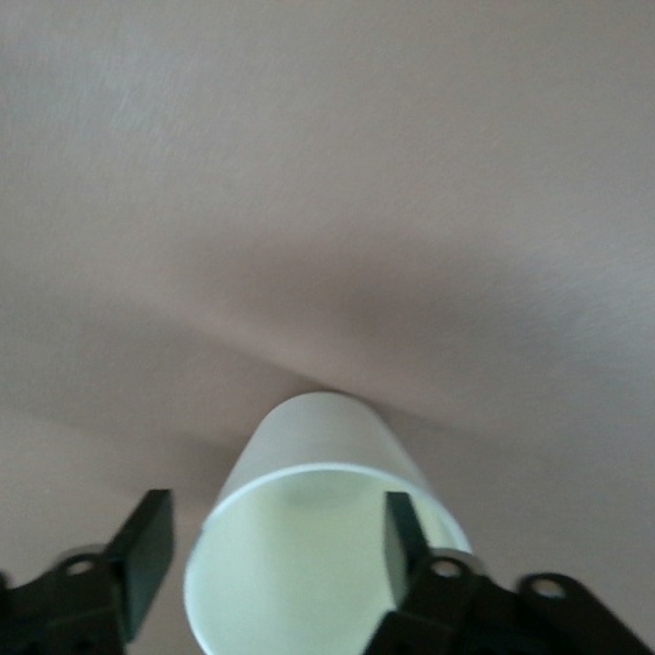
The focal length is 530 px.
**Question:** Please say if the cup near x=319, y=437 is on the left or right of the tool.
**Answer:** right

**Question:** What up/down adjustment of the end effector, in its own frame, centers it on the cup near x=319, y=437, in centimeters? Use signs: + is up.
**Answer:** 3.2

